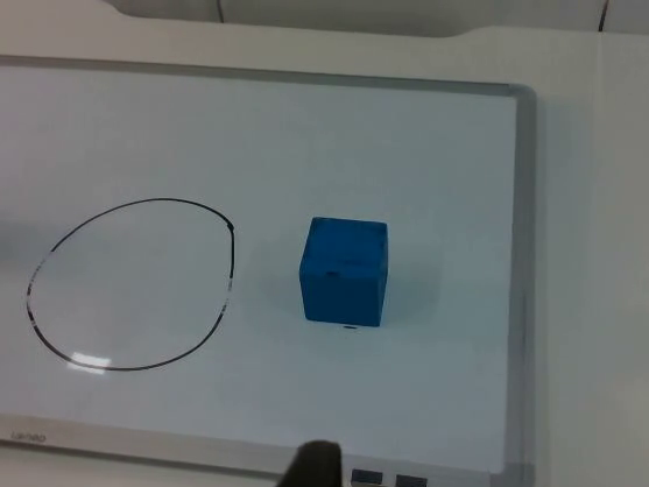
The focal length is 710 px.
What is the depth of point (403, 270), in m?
0.496
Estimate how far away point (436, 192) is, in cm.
54.5
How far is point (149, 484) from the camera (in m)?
0.406
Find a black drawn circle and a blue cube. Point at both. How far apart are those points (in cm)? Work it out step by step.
Black drawn circle: pixel (58, 352), depth ≈ 46.3 cm
Blue cube: pixel (345, 255), depth ≈ 43.8 cm
Offset in the image plane ≈ 19.6 cm
Depth offset = 46.3 - 43.8 = 2.5 cm
Distance = √(offset in the image plane² + depth offset²) = √(19.6² + 2.5²) = 19.8 cm
